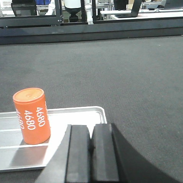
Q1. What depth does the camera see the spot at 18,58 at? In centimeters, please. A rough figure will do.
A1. Roughly 73 cm from the viewpoint.

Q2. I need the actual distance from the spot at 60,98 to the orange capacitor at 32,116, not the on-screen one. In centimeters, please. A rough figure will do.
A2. Straight line: 16 cm.

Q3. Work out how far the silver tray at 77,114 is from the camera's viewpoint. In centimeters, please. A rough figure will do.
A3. 38 cm from the camera.

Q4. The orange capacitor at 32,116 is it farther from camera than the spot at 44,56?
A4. Nope

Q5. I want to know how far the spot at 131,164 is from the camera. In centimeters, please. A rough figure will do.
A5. The camera is 8 cm from the spot at 131,164.

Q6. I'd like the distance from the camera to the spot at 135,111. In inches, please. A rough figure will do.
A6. I'd estimate 15 in.

